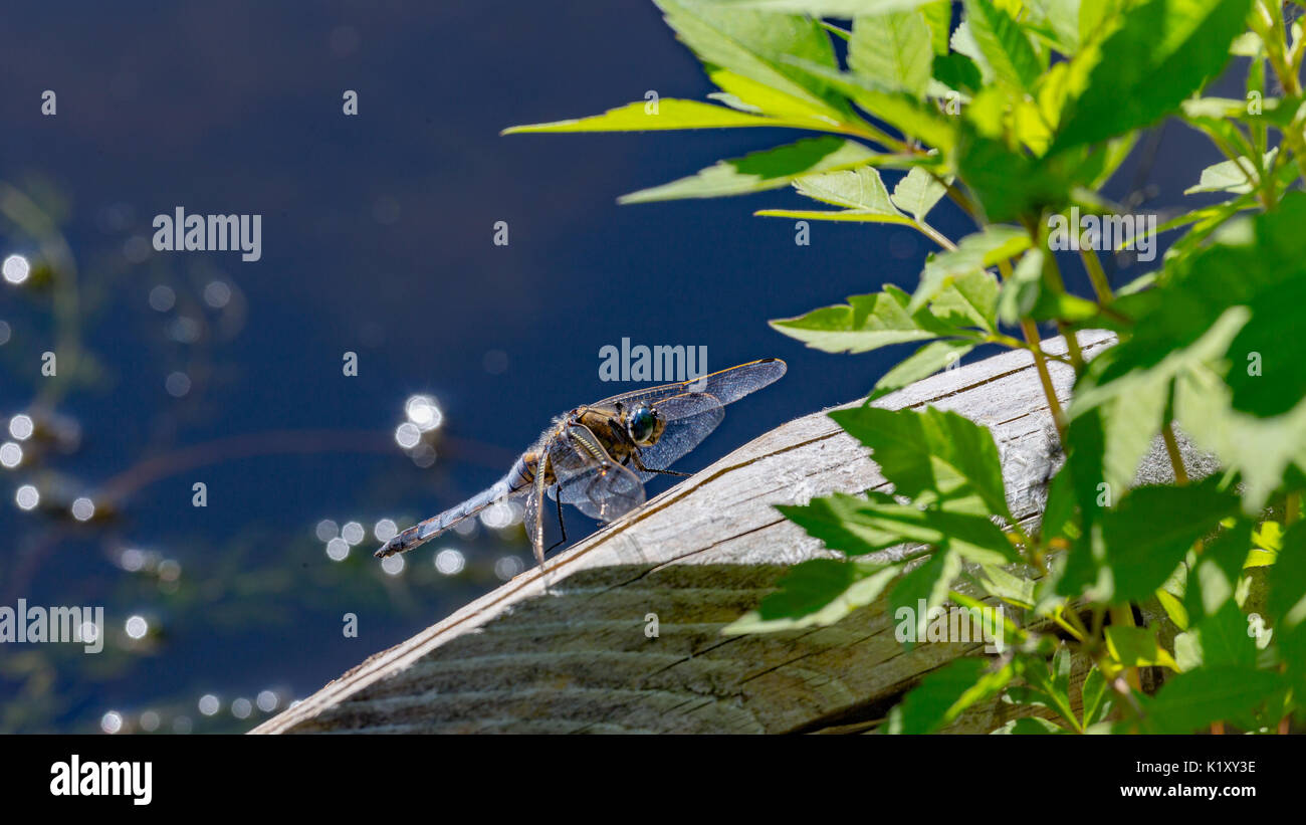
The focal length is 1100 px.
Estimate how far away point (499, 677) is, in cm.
17.3
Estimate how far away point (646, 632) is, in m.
0.177
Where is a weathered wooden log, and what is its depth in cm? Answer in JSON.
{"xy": [697, 594], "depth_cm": 17.9}
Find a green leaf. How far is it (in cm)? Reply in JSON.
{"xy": [662, 119], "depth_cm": 14.3}
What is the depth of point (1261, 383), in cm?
12.1
